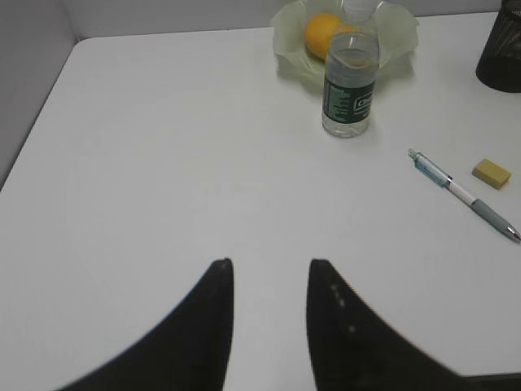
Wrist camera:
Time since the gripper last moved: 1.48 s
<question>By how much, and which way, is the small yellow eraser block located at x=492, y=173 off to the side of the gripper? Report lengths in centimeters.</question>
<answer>24.8 cm to the right</answer>
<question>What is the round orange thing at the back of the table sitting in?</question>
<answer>A pale green bowl</answer>
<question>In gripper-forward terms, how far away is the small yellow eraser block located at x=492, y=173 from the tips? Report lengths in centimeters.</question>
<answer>31.4 cm</answer>
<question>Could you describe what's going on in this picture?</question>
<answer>A mostly bare white table is seen from above, with two dark gripper fingers reaching in from the bottom edge. Toward the back and right are a pale green bowl holding something orange, a clear bottle, a pen, a small yellowish block and part of a black object.</answer>
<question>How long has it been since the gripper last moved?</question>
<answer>It has been 1.48 s since the gripper last moved.</answer>
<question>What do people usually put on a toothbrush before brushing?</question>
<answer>Toothpaste</answer>
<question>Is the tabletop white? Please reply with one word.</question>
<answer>Yes</answer>
